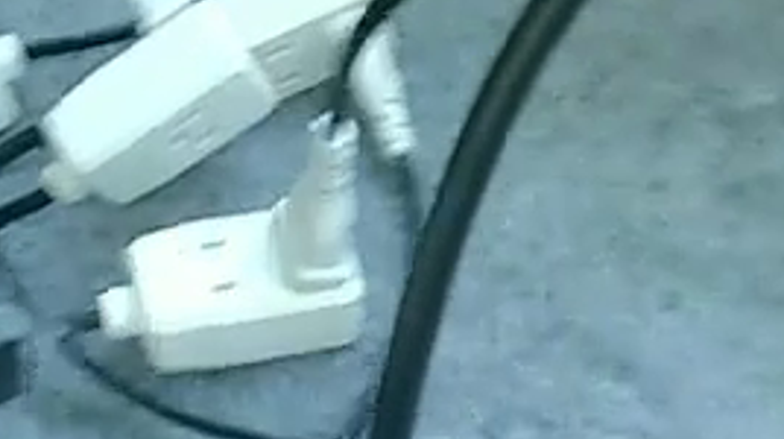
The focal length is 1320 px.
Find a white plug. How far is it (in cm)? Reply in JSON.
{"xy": [247, 288], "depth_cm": 28.9}
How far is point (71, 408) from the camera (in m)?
0.305
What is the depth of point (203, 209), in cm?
33.1
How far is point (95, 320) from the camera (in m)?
0.315
